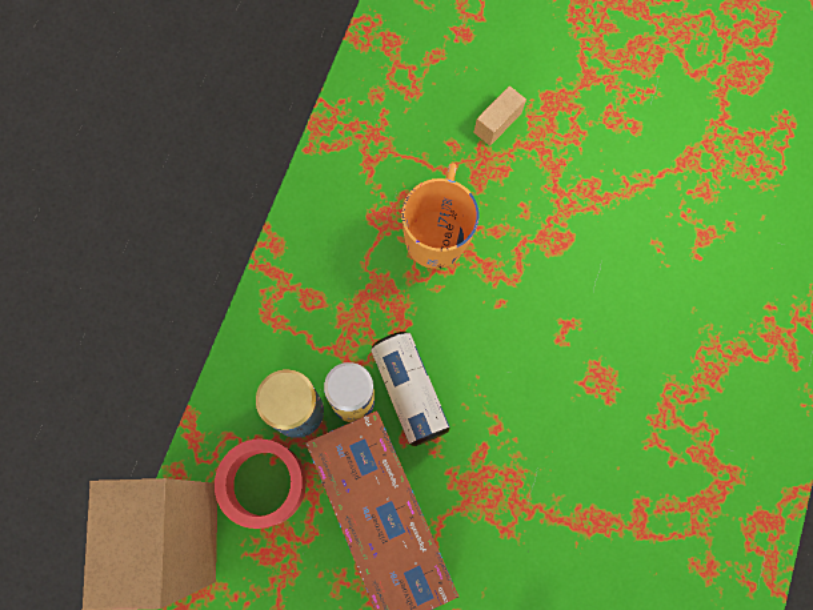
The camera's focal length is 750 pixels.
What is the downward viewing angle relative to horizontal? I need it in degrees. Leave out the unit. 75
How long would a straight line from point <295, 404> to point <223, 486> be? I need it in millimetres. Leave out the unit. 145
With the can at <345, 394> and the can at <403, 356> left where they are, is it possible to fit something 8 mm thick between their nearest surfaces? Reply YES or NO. YES.
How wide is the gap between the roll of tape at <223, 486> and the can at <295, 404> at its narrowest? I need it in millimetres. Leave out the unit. 13
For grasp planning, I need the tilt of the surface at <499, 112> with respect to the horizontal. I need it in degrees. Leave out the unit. 1
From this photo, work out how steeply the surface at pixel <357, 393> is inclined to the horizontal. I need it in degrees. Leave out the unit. 1
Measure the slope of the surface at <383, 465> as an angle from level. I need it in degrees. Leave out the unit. 0
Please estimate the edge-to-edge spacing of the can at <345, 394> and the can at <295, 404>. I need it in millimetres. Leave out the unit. 11
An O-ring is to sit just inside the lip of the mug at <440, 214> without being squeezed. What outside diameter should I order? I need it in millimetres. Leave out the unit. 87
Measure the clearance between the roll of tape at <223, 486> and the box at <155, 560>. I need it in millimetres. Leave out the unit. 6
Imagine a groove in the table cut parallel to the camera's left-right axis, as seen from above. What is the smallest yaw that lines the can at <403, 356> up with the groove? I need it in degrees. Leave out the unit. 68
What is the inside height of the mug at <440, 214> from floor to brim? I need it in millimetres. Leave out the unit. 84
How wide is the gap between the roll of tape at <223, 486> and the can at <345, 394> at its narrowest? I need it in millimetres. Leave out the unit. 70
